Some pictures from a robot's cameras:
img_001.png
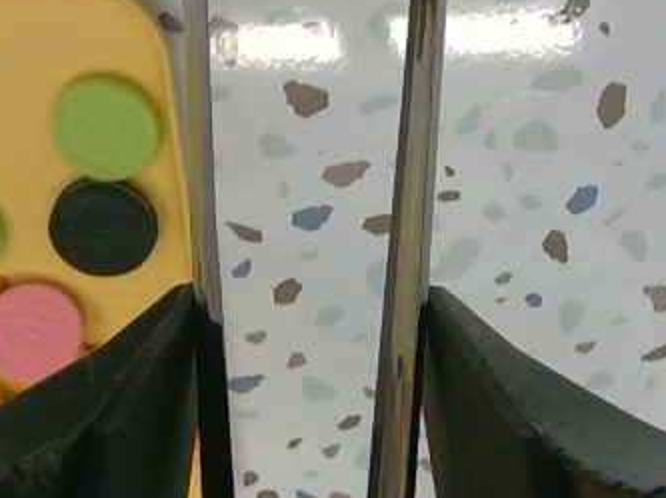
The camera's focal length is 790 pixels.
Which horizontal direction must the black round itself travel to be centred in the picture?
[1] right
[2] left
[1] right
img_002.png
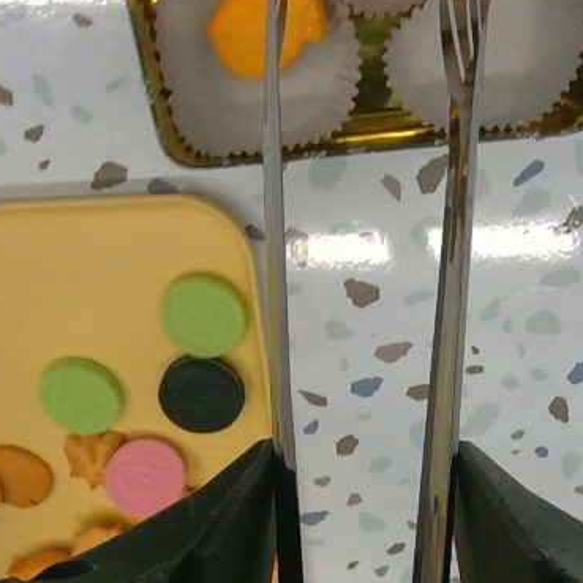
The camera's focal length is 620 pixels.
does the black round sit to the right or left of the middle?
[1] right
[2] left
[2] left
